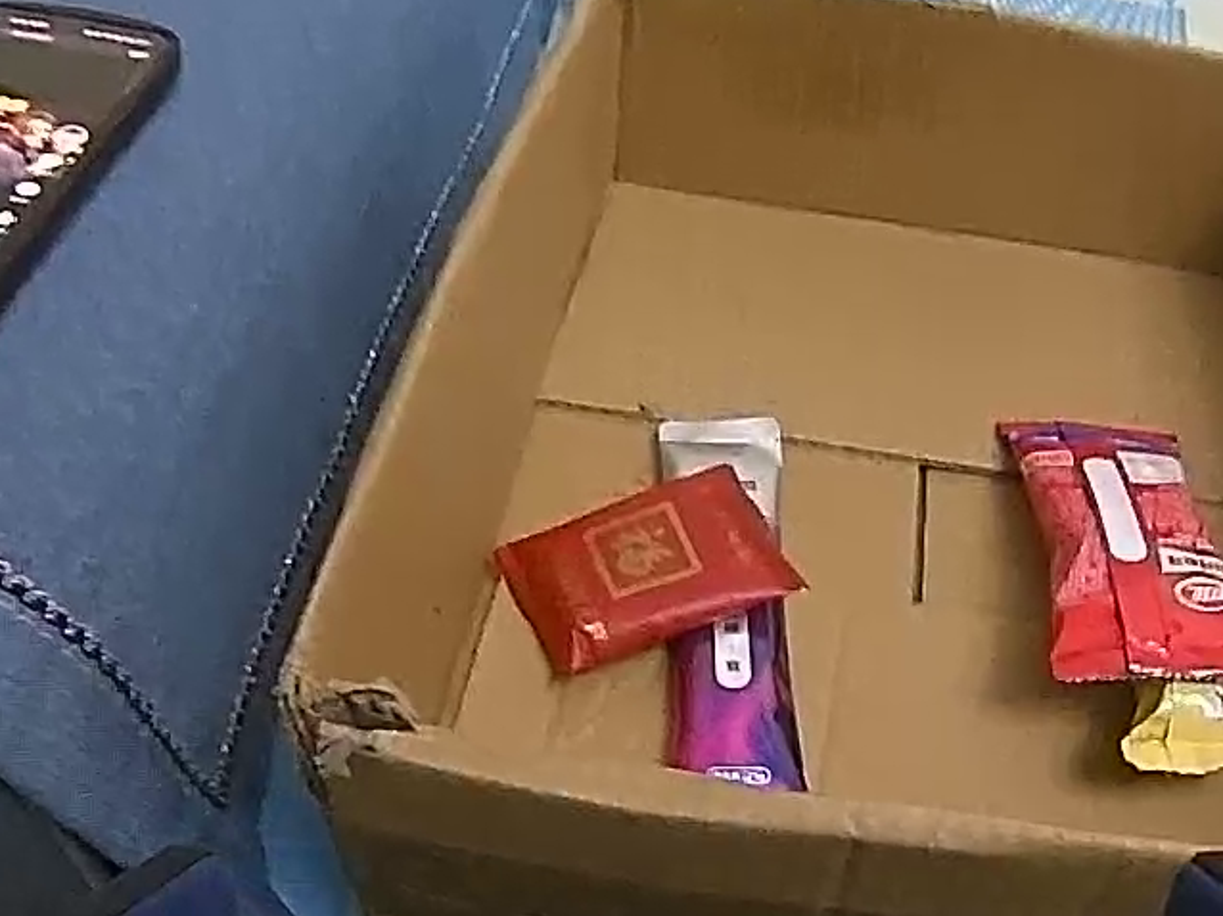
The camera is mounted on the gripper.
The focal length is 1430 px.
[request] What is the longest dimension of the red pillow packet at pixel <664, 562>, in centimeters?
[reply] Looks like 7.6 centimeters.
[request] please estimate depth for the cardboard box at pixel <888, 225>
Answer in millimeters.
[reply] Depth: 563 millimeters.
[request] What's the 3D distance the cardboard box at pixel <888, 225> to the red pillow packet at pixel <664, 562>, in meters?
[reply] Best guess: 0.216 meters.
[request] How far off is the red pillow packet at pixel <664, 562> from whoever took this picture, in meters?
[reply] It's roughly 0.413 meters from the lens.
